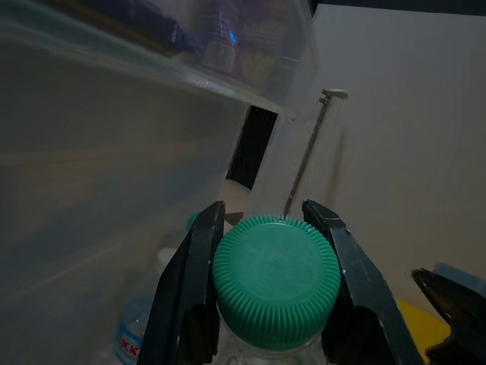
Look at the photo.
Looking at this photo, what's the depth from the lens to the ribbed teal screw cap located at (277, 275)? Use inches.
Around 2.7 in
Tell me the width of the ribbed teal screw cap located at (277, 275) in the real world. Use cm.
Around 2.8 cm
